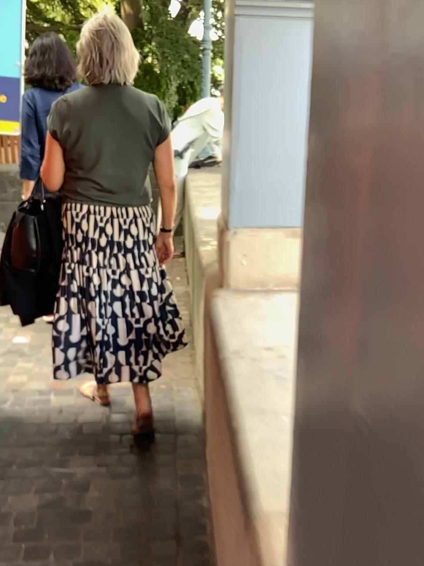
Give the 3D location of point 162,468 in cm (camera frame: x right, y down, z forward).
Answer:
(-19, 72, 266)

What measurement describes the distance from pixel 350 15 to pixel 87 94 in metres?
2.11

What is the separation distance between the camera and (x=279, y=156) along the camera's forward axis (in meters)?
2.46

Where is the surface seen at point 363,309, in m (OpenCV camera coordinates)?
(0.14, 0.02, 0.64)

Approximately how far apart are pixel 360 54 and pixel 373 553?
0.43 metres

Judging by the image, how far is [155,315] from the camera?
2816mm

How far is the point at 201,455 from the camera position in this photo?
277 centimetres

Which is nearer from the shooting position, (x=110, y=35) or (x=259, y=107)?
(x=259, y=107)

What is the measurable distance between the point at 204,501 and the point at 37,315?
1.06 meters

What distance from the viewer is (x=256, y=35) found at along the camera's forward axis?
2.35 meters

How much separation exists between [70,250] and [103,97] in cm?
60

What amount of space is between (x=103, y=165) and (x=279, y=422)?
4.95ft

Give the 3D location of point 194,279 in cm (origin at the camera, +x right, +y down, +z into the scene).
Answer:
(-9, -2, 356)

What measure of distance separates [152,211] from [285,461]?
176 centimetres

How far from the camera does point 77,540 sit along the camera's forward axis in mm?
2206

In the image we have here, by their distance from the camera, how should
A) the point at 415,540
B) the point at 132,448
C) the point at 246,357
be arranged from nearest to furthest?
the point at 415,540 → the point at 246,357 → the point at 132,448

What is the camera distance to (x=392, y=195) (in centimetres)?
53

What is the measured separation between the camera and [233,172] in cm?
250

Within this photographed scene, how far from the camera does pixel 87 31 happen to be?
2625 mm

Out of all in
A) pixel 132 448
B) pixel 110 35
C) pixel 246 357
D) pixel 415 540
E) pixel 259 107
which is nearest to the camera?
pixel 415 540

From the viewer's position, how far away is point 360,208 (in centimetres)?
63
